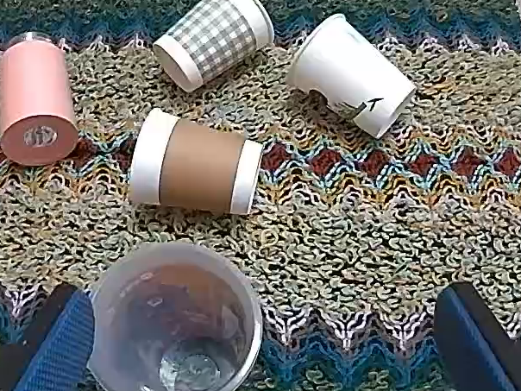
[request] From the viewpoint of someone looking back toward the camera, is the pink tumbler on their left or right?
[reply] Right.
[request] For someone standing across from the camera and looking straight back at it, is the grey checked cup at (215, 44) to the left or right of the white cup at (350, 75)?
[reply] Right.
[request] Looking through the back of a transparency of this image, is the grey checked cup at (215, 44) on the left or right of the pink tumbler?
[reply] Left.
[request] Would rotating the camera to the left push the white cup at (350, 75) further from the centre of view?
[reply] Yes.
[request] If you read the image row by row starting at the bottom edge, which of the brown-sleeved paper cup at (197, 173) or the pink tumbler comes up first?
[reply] The brown-sleeved paper cup.
